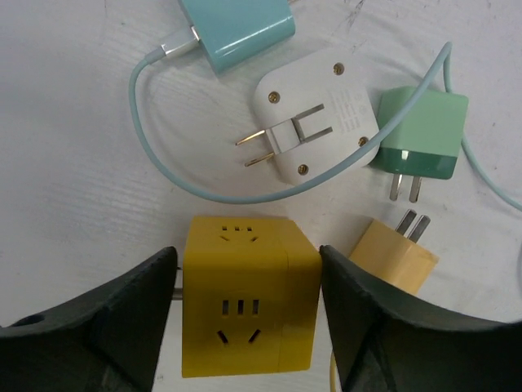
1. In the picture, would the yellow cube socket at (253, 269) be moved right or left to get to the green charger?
Right
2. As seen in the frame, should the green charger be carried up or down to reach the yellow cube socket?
Down
